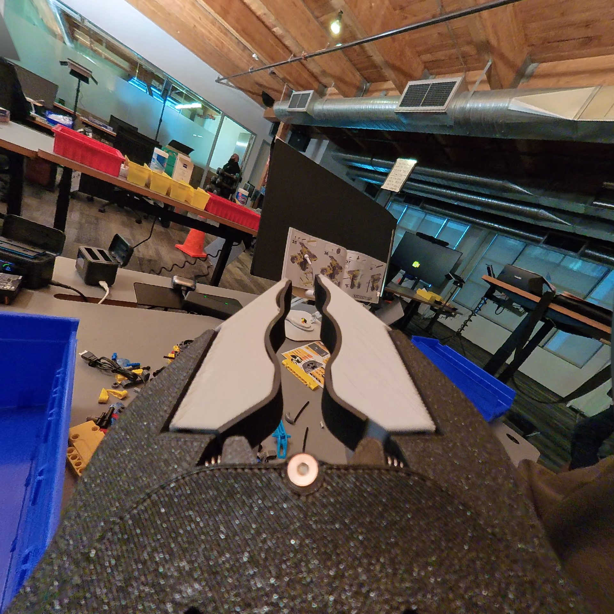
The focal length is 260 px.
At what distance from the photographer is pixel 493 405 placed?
2.211ft

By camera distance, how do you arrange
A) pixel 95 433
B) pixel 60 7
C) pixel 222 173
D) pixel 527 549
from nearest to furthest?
1. pixel 527 549
2. pixel 95 433
3. pixel 222 173
4. pixel 60 7

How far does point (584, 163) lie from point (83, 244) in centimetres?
588.4

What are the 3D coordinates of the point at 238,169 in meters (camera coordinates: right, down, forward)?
(-0.702, -1.402, 2.635)

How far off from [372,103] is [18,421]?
4538 mm

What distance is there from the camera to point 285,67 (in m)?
4.662

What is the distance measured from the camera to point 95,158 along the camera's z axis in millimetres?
1286

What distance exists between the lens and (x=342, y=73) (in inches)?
163.52

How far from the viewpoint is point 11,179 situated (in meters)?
1.356

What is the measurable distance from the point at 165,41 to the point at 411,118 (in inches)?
193.87

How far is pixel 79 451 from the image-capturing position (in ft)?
0.792

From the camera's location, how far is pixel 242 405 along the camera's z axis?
68 millimetres

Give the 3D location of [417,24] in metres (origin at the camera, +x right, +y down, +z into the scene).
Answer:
(0.963, -2.466, 2.251)

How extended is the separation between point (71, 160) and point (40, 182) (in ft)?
9.062

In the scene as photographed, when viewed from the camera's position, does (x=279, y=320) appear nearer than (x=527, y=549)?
No

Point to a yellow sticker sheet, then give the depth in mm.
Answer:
(307, 362), 601 mm

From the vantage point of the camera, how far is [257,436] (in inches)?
2.79

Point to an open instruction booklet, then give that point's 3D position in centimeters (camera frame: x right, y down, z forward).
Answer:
(335,262), at (7.3, -11.3, 65.9)

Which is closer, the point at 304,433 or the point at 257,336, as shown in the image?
the point at 257,336
